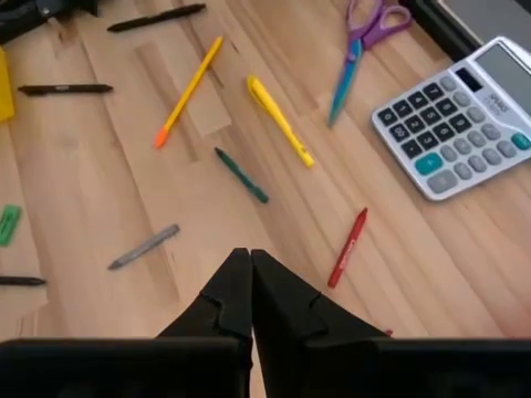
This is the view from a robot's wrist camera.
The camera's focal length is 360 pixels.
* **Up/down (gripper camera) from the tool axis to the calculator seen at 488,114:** up
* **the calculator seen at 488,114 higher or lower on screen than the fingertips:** higher
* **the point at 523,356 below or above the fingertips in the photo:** below
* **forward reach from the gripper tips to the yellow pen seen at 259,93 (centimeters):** 34.4
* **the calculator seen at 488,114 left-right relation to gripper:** right
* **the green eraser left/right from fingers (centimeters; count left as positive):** +27.1
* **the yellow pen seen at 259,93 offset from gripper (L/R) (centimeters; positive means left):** -3.7
